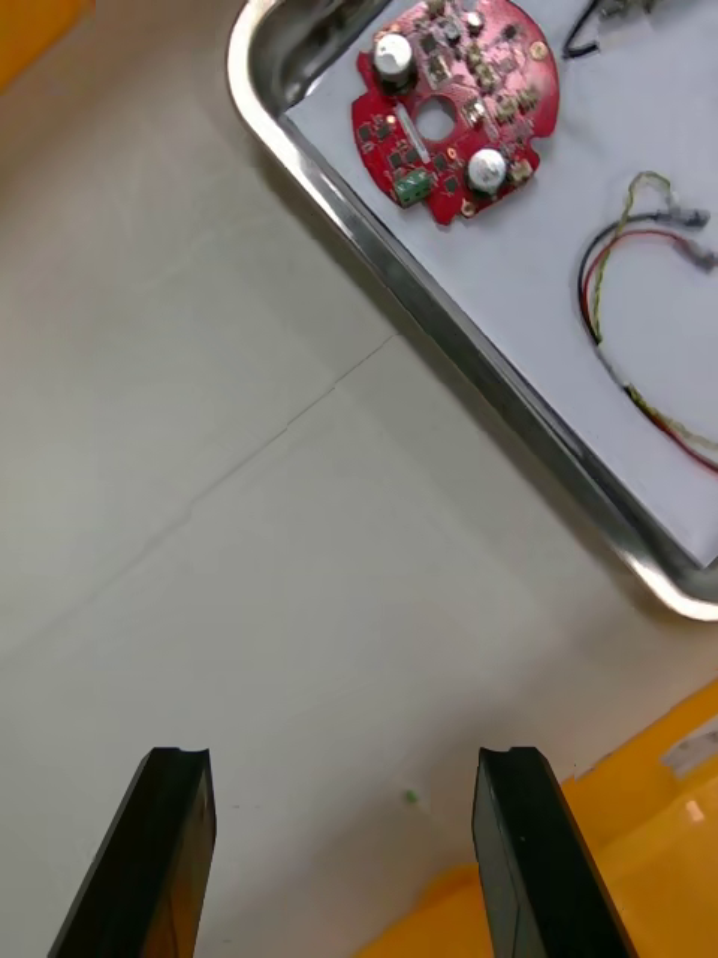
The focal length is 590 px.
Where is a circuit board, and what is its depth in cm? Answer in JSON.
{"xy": [497, 81], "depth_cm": 25.3}
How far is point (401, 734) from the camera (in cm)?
30.5
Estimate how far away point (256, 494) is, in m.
0.290
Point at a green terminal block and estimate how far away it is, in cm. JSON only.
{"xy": [412, 187], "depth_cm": 26.2}
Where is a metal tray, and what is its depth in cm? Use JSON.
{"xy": [269, 57], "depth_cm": 26.5}
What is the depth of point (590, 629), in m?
0.301
